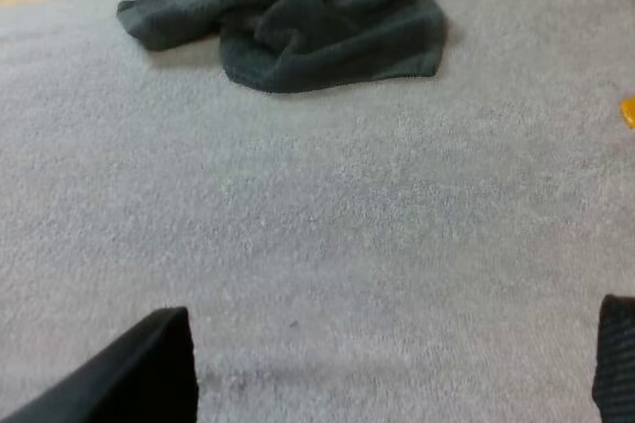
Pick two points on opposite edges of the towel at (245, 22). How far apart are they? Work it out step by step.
Real size ≈ 23.8 cm
Edges: (134, 36), (432, 0)
Size in pixels = √((432 - 134)² + (36 - 0)²) = 300 px
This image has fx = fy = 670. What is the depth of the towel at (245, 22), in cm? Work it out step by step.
Distance = focal length × real size / size in pixels = 670 × 23.8 / 300 = 53.2 cm
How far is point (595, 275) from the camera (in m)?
0.365
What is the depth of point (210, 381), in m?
0.366
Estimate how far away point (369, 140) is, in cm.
46.0
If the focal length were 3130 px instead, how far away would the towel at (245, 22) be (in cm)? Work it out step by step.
Distance = focal length × real size / size in pixels = 3130 × 23.8 / 300 = 248.3 cm
